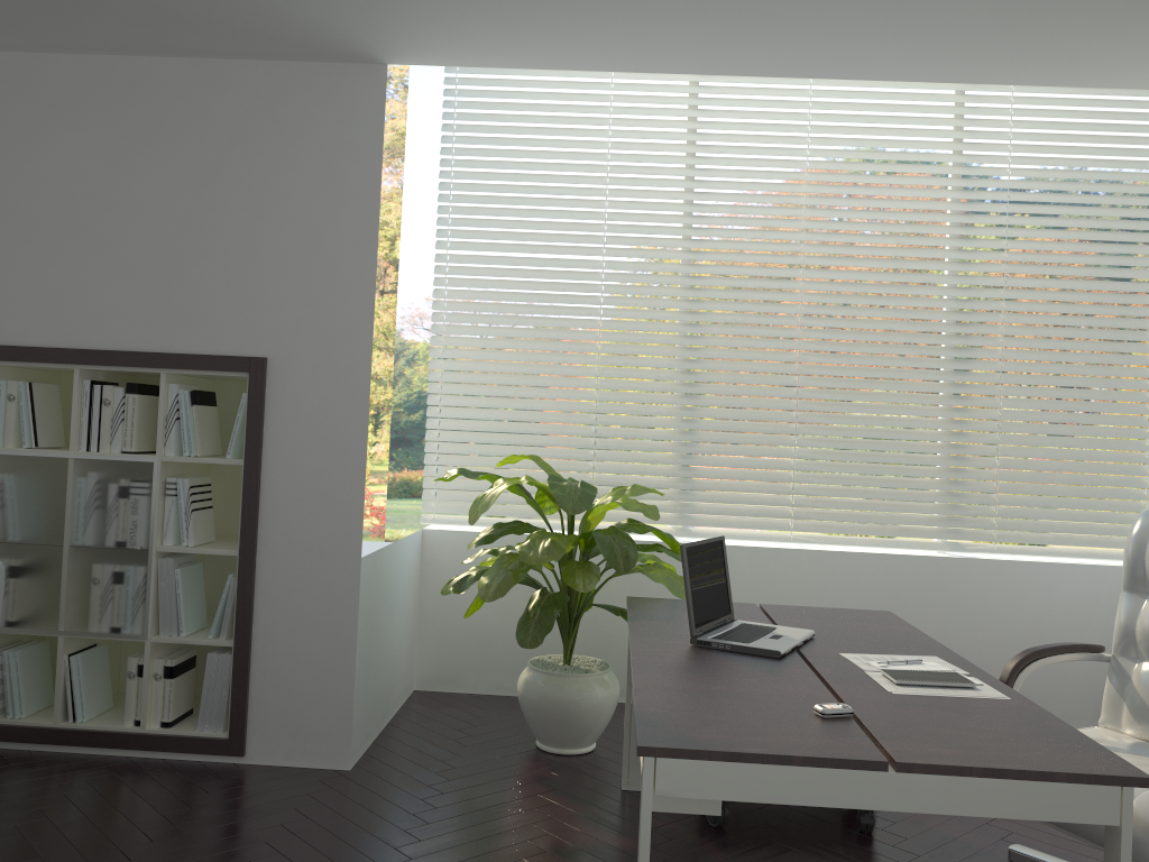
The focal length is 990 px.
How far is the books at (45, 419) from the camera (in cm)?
393.1
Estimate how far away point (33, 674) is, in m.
3.879
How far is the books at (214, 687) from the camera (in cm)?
386.6
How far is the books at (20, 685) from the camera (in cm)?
389.3
